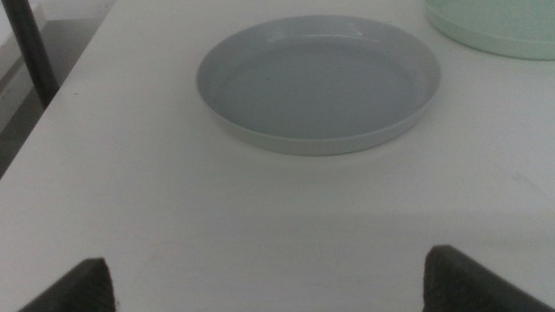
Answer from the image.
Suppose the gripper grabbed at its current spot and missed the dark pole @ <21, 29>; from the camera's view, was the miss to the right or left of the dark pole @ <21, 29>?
right
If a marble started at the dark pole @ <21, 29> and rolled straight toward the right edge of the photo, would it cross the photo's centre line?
yes
